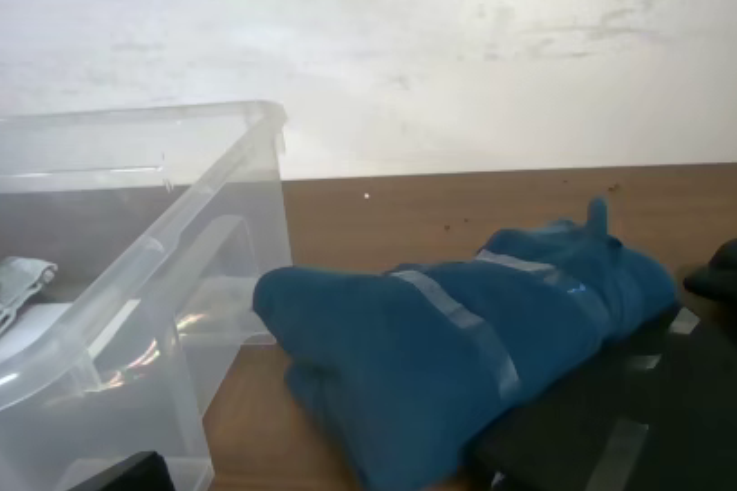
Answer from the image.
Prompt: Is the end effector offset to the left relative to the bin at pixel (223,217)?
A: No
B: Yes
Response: A

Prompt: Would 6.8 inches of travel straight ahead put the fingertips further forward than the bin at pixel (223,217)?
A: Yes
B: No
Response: B

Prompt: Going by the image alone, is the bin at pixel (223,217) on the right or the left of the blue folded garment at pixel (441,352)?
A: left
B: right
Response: A

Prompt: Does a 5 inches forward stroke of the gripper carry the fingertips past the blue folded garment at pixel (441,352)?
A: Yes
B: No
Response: B

